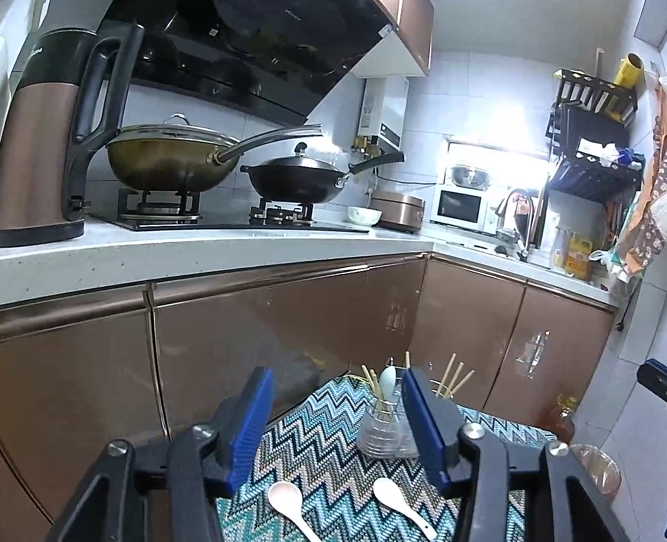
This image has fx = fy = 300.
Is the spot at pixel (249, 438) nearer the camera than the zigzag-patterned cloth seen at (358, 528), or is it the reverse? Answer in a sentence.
The nearer to the camera, of the spot at pixel (249, 438) and the zigzag-patterned cloth seen at (358, 528), is the spot at pixel (249, 438).

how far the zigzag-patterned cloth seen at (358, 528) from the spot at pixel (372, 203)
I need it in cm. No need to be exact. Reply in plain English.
Straight-line distance, the zigzag-patterned cloth seen at (358, 528) to the spot at pixel (372, 203): 162 centimeters.

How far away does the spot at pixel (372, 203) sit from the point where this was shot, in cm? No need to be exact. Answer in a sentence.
The spot at pixel (372, 203) has a depth from the camera of 173 centimeters.

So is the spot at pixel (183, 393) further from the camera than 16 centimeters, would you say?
Yes.

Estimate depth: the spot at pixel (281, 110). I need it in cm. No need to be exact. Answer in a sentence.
The range from the camera to the spot at pixel (281, 110) is 103 centimeters.

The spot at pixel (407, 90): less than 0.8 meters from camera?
No.

